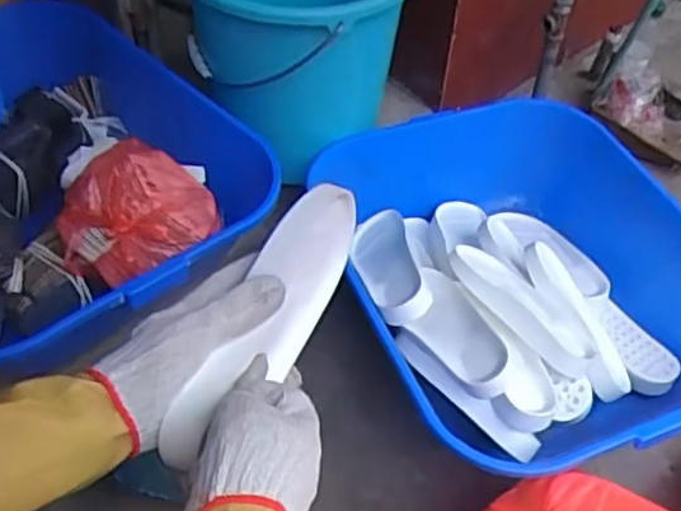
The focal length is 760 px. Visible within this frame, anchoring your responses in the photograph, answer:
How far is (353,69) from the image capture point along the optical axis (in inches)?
43.22

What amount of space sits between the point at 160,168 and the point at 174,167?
0.136ft

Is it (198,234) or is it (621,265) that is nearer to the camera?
(198,234)

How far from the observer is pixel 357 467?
101.7 centimetres

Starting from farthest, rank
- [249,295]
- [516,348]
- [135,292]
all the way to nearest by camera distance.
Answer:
[516,348]
[135,292]
[249,295]

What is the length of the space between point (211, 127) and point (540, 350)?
556mm

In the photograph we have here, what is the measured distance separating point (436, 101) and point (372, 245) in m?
0.401

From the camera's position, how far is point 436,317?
100.0 cm

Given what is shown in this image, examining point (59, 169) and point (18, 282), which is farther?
point (59, 169)

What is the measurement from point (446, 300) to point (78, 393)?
23.93 inches

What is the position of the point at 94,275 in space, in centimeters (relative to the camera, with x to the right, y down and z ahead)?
(-30.9, 2.5, 96.4)

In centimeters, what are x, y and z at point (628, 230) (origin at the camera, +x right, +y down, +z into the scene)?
(47.2, -4.0, 124.6)

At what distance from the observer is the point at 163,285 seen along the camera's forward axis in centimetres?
90.3

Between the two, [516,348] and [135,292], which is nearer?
[135,292]

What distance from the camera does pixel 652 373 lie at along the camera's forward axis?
1.079 metres

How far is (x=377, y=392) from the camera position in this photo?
995 mm

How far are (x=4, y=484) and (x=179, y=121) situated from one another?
2.510ft

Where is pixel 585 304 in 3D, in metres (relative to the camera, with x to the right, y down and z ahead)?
(0.370, 0.074, 1.146)

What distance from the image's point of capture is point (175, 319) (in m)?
0.522

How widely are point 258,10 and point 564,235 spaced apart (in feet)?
2.192

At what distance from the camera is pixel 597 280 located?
3.893ft

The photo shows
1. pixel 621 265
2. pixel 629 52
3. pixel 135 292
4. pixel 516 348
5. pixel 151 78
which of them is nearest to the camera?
pixel 135 292

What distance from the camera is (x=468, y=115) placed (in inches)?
48.29
